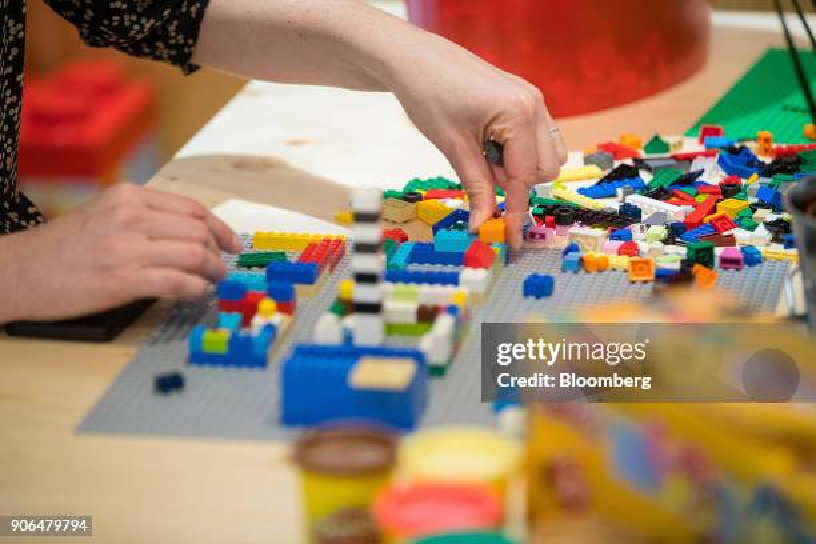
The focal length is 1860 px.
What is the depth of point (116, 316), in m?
1.183
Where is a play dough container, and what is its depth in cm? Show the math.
Position in the image: (459, 456)
Endpoints: (398, 454), (520, 459)
Apparent span = √((520 - 398)² + (459 - 454)²) = 122 px
Actual span ≈ 6.0 cm
Depth = focal length · actual span / apparent span = 1860 · 6.0 / 122 = 91.5 cm
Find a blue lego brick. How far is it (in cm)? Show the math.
Position in the image: (335, 394)
Endpoints: (282, 383), (427, 396)
Apparent span = √((427 - 282)² + (396 - 383)²) = 146 px
Actual span ≈ 8.2 cm
Depth = focal length · actual span / apparent span = 1860 · 8.2 / 146 = 104.5 cm
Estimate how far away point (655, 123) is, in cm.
162.3
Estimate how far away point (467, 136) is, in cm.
133.0
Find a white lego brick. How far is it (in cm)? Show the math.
Position in the image: (656, 207)
Endpoints: (627, 198), (684, 215)
Apparent span = √((684 - 627)² + (215 - 198)²) = 59 px
Actual span ≈ 4.4 cm
Depth = focal length · actual span / apparent span = 1860 · 4.4 / 59 = 138.7 cm
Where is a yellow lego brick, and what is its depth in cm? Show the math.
Position in the image: (287, 240)
Endpoints: (252, 242), (344, 238)
Apparent span = √((344 - 252)² + (242 - 238)²) = 92 px
Actual span ≈ 6.5 cm
Depth = focal length · actual span / apparent span = 1860 · 6.5 / 92 = 131.4 cm
